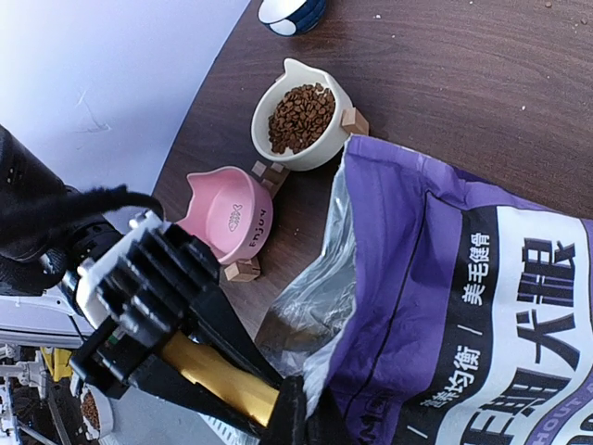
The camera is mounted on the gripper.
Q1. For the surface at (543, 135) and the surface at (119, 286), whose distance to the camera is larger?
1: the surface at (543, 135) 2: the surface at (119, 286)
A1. 1

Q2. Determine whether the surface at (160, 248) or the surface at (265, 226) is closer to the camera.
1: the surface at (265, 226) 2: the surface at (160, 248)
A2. 2

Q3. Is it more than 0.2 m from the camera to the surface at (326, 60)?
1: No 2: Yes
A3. 2

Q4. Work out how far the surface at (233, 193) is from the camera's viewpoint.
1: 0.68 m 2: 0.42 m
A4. 2

